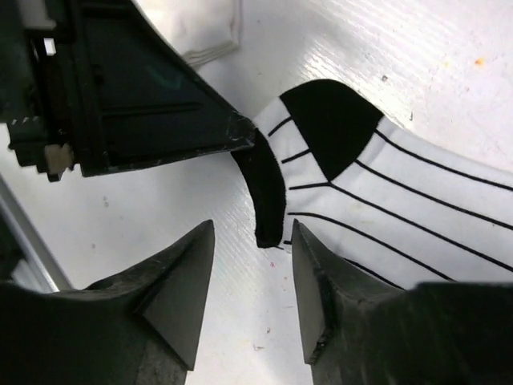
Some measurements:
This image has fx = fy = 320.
Query: From the tips of the fingers, how far forward along the approach axis is the sock at pixel (412, 212)?
Result: 1.7 centimetres
Query: does the gripper need to shift right to line up with the sock at pixel (412, 212)
A. No
B. Yes
Result: B
